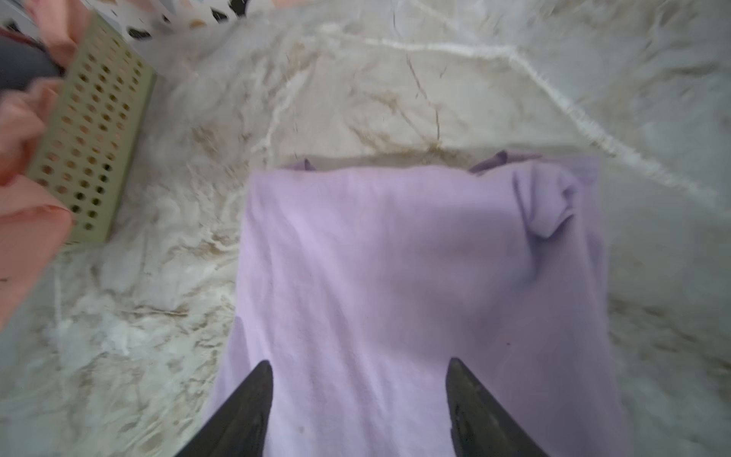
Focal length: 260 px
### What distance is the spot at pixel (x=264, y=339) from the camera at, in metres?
Maybe 0.168 metres.

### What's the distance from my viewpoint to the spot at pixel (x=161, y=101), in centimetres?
Somewhere near 37.0 centimetres.

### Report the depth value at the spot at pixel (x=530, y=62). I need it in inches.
Maybe 8.0 inches.

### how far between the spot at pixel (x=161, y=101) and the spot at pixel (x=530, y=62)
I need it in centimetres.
approx 45.7 centimetres

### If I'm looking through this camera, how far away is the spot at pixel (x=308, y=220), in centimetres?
17.8 centimetres from the camera.

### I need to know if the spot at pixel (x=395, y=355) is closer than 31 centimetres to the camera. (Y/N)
Y

